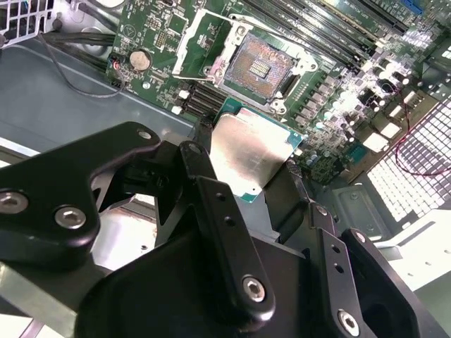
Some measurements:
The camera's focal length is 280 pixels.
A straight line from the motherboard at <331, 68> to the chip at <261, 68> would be 7.3 cm long.
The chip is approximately 5.7 cm in width.
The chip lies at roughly 28.8 cm from the camera.
